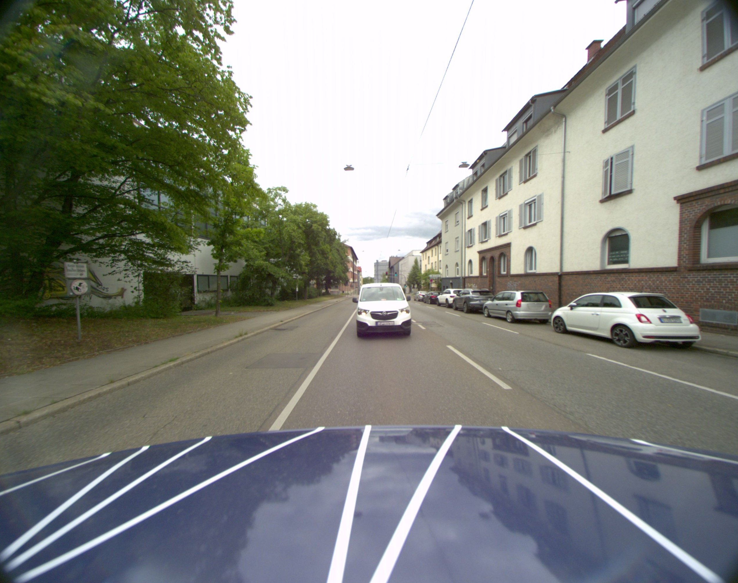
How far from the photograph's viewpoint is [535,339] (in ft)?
29.5

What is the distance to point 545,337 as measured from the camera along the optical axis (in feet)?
30.9

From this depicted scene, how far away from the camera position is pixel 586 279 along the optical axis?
13.0 m

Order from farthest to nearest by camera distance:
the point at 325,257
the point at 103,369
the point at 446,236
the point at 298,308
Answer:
1. the point at 446,236
2. the point at 325,257
3. the point at 298,308
4. the point at 103,369

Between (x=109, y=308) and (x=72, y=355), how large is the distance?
27.9 ft

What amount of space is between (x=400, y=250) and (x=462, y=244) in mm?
17261

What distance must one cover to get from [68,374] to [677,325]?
44.8 ft

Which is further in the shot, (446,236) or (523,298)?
(446,236)

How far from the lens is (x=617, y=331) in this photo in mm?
7216

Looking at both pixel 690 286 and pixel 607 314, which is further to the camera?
pixel 690 286

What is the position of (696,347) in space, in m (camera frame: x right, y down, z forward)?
(8.03, 1.38, 6.52)

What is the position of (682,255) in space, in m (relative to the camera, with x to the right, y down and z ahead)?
(10.51, -1.22, 8.95)

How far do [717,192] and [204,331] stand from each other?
17.4m

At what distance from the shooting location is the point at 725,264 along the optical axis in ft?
26.4

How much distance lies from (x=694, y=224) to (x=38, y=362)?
17979 millimetres

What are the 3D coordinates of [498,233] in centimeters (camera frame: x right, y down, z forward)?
(1060, -472, 2188)

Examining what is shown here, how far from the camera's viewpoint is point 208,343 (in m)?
8.28

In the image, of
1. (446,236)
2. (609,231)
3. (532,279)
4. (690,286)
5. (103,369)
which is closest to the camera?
(103,369)

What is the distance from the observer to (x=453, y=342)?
27.2 ft

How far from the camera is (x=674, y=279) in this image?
9198mm

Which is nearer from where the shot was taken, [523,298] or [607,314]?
[607,314]

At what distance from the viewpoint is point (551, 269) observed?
15475 mm

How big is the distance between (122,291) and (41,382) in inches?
426
